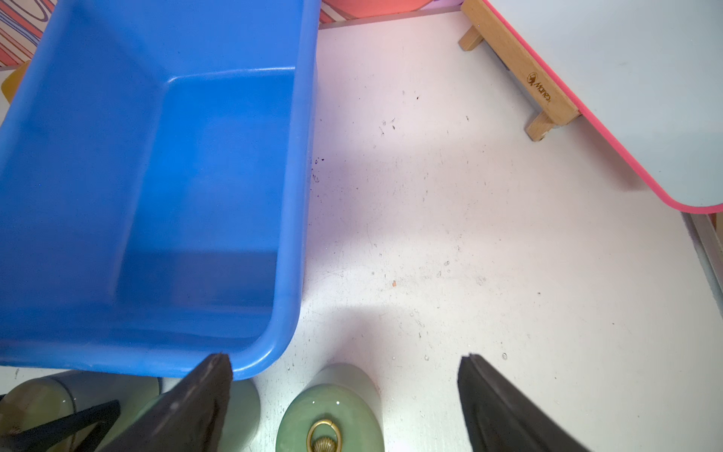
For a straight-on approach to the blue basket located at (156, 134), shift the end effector 0.295 meters left and 0.032 meters up.
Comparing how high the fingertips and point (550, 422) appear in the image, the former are higher.
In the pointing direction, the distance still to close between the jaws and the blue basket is 0.334 meters.
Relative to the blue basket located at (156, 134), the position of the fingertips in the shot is lower.
